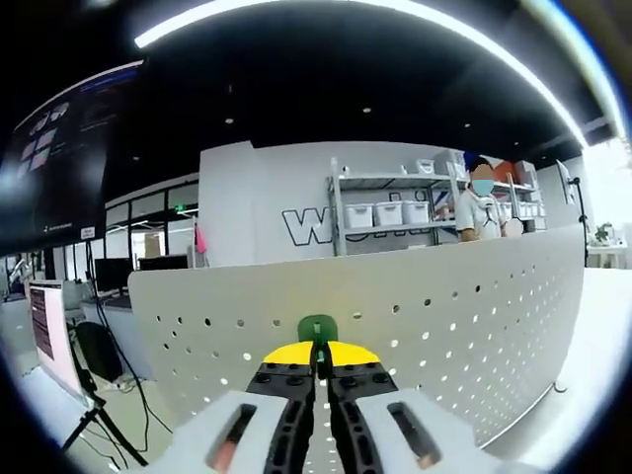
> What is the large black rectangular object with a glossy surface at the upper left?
Screen
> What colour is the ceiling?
Black
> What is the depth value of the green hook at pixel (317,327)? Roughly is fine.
12 centimetres
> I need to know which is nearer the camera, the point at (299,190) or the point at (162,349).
the point at (162,349)
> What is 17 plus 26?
43
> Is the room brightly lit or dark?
Brightly lit
